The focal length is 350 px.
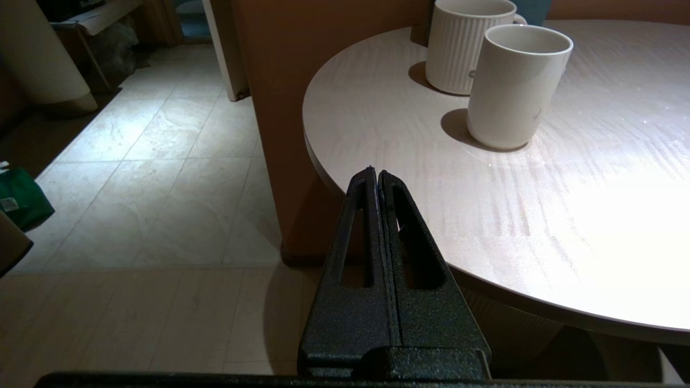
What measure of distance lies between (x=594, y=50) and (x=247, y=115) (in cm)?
155.1

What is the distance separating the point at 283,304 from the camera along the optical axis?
104.3 centimetres

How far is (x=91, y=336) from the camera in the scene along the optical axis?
0.976m

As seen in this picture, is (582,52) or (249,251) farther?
(249,251)

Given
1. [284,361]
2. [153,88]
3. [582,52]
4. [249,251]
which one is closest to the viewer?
[582,52]

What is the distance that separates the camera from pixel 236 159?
152.5 cm

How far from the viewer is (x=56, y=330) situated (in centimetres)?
99.2

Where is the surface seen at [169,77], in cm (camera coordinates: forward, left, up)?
(206.3, 104.5, 71.9)

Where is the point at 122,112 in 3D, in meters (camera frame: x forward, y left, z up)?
(1.787, 1.148, 0.446)

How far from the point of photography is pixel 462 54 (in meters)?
0.407

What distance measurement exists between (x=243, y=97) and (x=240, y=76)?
0.397 ft

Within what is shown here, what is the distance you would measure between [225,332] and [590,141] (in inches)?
37.78

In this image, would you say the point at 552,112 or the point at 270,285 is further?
the point at 270,285

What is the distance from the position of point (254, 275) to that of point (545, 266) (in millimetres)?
981

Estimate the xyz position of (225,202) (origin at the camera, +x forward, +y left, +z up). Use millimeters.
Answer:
(1338, 460, -12)

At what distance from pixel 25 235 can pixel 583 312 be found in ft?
5.195

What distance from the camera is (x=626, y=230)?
0.275 meters

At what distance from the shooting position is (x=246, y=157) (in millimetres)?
1539

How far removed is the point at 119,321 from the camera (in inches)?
39.48

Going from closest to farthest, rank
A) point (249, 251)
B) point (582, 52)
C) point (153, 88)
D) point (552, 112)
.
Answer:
point (552, 112)
point (582, 52)
point (249, 251)
point (153, 88)

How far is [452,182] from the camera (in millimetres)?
320

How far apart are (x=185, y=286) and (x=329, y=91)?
88.6cm

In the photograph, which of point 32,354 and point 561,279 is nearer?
point 561,279
